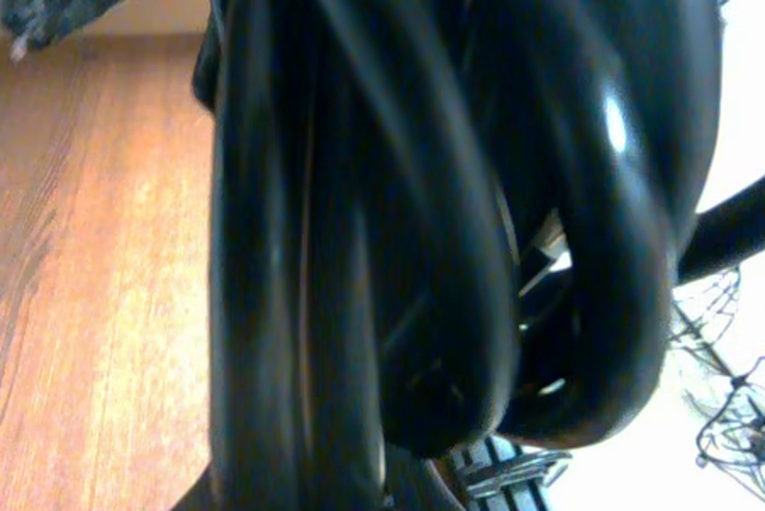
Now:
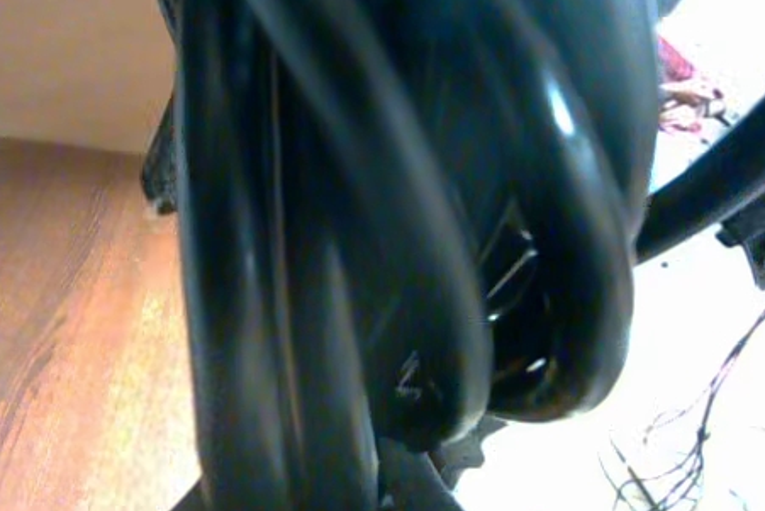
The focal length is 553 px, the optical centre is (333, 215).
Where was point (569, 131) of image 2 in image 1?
moved
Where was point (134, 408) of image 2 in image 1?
[138, 290]
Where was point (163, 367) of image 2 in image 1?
[162, 247]
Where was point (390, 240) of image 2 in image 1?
moved
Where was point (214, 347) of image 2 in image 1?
on the gripper
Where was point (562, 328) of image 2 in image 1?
on the gripper
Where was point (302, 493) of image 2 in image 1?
on the gripper
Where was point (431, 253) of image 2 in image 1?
moved
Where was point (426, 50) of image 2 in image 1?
moved
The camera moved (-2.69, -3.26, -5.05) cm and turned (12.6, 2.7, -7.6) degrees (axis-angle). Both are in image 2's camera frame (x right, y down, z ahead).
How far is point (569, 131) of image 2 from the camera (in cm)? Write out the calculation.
Match in image 1: it moved, so can't triangulate
Estimated depth ≈ 6.7 cm
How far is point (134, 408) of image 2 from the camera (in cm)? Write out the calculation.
Match in image 1: (138, 290)
Lens distortion: small
Corrected for the turn = (138, 290) rotated by (-12.6, -2.7, 7.6) degrees = (80, 391)
Shift in x = 80 − 134 = -54 px
Pixels from centre = 80 − 333 = -253 px
Depth = (focal length × move right − pixels from centre × move ahead) / shift = (553 × (-2.69) − (-253) × (-5.05)) / (-54) = (-1487.57 − 1277.65) / (-54) = -2765.22 / (-54) = 51.2 cm
